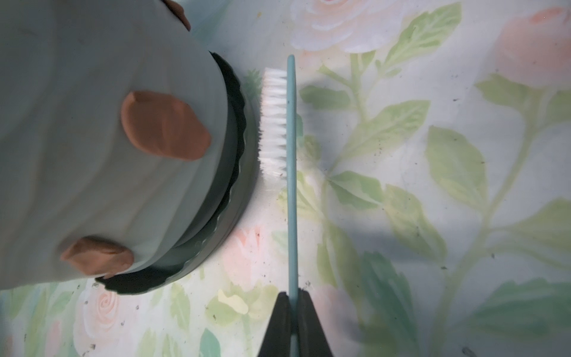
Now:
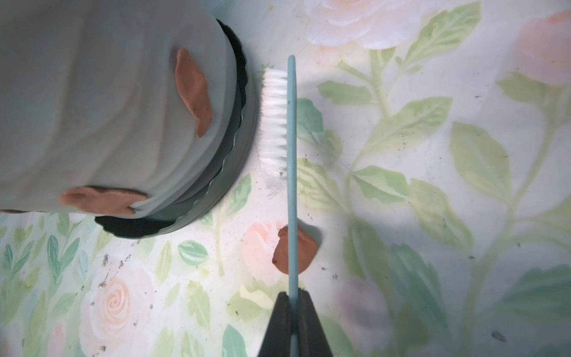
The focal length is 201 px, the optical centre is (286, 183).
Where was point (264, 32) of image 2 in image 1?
[251, 38]
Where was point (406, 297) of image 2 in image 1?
[376, 308]
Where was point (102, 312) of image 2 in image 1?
[94, 311]
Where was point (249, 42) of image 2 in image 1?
[238, 48]
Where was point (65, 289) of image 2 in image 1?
[64, 287]
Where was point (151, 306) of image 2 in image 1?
[137, 307]
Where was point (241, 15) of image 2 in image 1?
[231, 22]
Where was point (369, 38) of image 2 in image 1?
[350, 42]
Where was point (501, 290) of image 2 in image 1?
[473, 304]
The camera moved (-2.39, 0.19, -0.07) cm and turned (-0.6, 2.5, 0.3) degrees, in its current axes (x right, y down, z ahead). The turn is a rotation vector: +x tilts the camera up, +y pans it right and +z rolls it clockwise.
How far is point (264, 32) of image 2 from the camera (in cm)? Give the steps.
Match in image 1: (251, 38)
Lens distortion: small, but non-square pixels can throw off triangulation
Depth by eye: about 21.1 cm
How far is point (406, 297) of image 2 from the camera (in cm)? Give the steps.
Match in image 1: (376, 308)
Lens distortion: small, but non-square pixels can throw off triangulation
Depth by eye: about 11.9 cm
